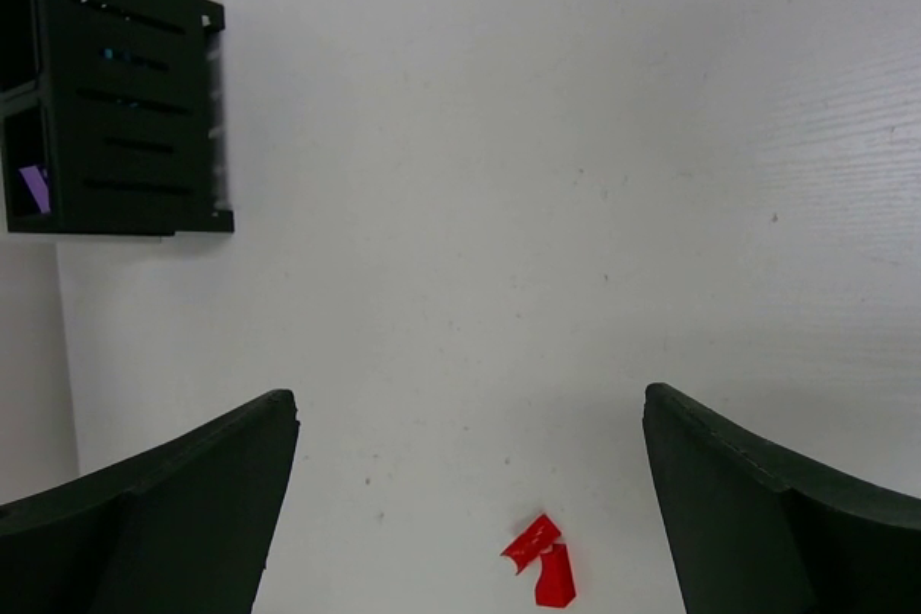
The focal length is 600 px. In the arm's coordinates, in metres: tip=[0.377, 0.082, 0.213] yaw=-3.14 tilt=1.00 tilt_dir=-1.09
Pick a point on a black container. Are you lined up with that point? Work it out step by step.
Black container: at (107, 81)
Going straight down, the gripper lands at: (695, 348)
Error right in the picture ≈ -0.378 m
Error up in the picture ≈ 0.184 m
Picture right, in the arm's axes = (cos(yaw), sin(yaw)) = (cos(-3.14), sin(-3.14)) = (-1.000, -0.002)
Picture up, in the arm's axes = (-sin(yaw), cos(yaw)) = (0.002, -1.000)
Move = error right × picture right + error up × picture up = -0.378 × (-1.000, -0.002) + 0.184 × (0.002, -1.000) = (0.378, -0.183) m
Goal = tip + move = (0.377, 0.082) + (0.378, -0.183) = (0.755, -0.101) m
Distance to move = √(0.378² + (-0.183)²) = 0.420 m
Lined up (within 0.02 m)? 0.420 ≥ 0.02, so no
